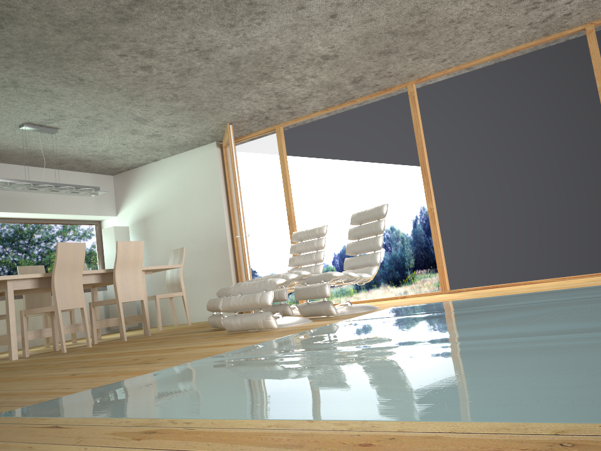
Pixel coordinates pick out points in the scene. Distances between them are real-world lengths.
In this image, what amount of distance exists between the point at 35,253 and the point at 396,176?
5.29m

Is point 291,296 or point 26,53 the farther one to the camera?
point 291,296

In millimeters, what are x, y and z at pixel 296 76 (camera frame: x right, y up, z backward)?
(-39, 1548, -5733)

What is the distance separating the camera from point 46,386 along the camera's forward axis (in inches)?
106

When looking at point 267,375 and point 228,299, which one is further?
point 228,299

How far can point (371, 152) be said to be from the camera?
6.62 meters

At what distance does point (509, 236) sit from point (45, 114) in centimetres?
503

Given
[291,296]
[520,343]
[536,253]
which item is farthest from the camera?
[291,296]

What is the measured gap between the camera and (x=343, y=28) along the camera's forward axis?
4.77m

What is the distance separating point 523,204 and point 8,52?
493 centimetres

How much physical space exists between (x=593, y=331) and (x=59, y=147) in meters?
6.66

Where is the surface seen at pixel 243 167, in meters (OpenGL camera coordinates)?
(-2.49, 2.55, -24.22)

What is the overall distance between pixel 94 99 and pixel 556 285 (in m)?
4.77

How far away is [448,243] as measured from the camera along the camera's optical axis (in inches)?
240

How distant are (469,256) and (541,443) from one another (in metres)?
5.26

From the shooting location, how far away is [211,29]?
14.7ft

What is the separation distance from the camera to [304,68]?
5541 mm

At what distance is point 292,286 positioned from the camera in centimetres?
597

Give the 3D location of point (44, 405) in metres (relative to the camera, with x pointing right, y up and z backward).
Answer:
(-0.95, -0.67, -2.09)

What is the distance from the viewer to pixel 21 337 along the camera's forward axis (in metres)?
5.26

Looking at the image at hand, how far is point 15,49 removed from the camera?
4.37m

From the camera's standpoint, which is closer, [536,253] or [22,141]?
[536,253]

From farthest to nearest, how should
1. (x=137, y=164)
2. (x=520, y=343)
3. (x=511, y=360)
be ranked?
(x=137, y=164), (x=520, y=343), (x=511, y=360)
